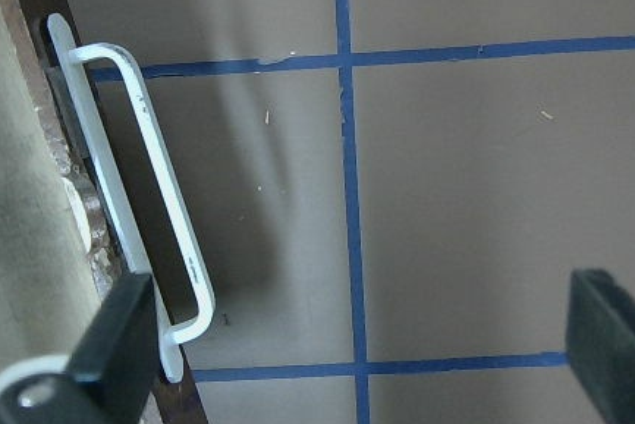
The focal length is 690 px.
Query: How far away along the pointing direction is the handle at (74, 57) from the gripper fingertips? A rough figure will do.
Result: around 8 inches
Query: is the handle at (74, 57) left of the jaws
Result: yes
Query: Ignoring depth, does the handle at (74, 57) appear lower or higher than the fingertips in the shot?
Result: higher
